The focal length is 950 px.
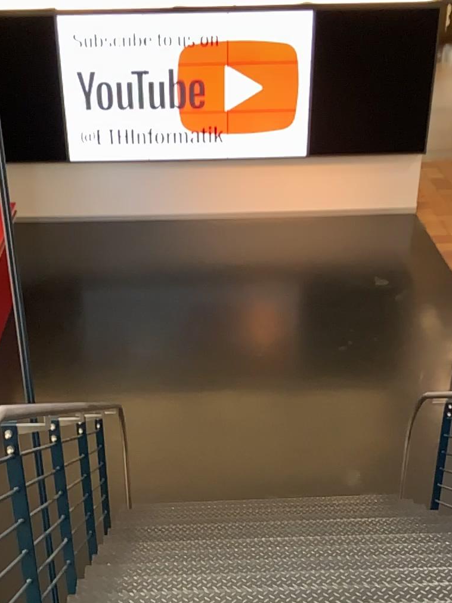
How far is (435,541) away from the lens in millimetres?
4796

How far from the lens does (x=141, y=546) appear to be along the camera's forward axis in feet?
14.6

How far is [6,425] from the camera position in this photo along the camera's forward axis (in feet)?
9.30

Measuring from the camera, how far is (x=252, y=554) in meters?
4.31

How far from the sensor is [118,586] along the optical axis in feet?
12.0
